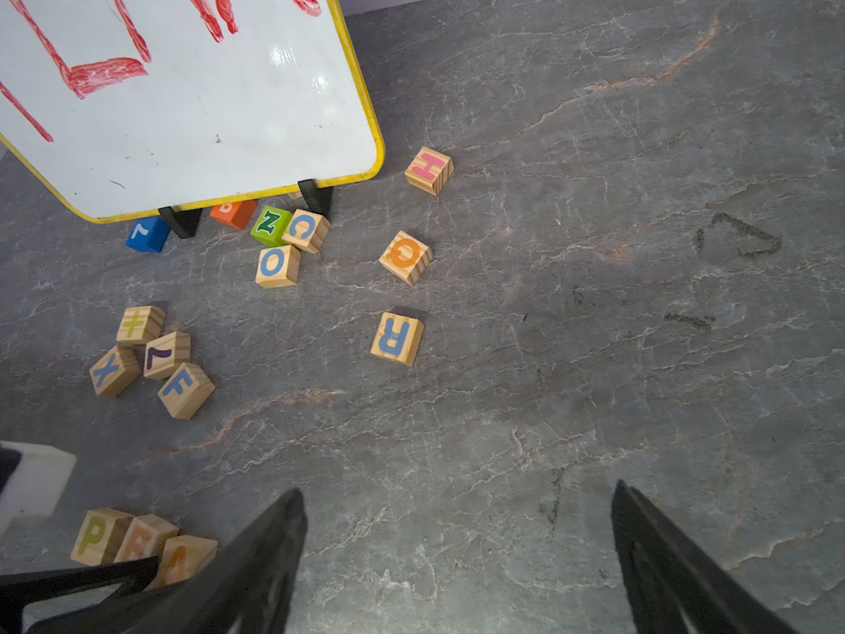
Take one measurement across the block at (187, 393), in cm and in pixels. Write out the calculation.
True size ~ 3.2 cm
Opposite edges: (169, 378), (201, 404)
Size in the image = sqrt((201 - 169)**2 + (404 - 378)**2) = 41 px
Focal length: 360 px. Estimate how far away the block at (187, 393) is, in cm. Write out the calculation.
Depth = focal length * true size / size in the image = 360 * 3.2 / 41 = 28.1 cm
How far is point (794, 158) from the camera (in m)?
0.248
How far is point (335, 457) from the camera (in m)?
0.249
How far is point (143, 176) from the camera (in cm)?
32.0
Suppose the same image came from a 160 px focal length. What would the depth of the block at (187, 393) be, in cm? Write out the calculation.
Depth = focal length * true size / size in the image = 160 * 3.2 / 41 = 12.5 cm
